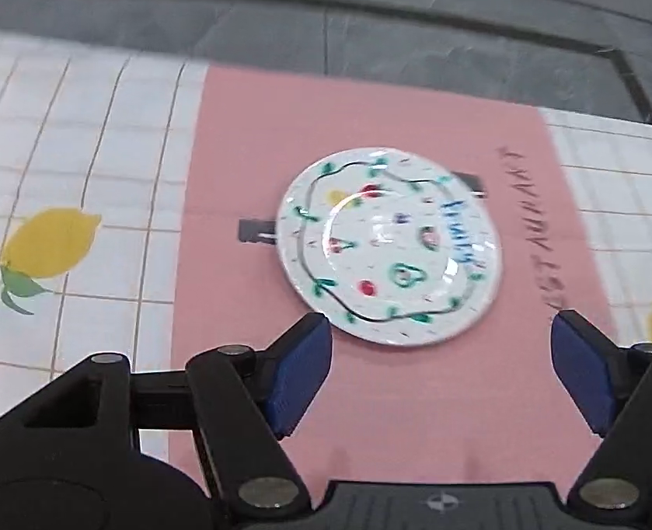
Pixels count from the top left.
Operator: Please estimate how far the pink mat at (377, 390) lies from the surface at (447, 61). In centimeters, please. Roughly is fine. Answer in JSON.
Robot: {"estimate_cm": 94}
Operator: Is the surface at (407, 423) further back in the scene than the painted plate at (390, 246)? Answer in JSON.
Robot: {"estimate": false}
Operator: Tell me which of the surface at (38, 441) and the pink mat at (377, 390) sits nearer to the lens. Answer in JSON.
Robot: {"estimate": "surface at (38, 441)"}
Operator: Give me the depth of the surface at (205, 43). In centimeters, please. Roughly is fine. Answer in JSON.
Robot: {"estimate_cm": 101}
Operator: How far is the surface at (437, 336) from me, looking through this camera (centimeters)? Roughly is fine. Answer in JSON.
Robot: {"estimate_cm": 33}
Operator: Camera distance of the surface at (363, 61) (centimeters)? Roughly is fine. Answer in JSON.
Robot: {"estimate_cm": 105}
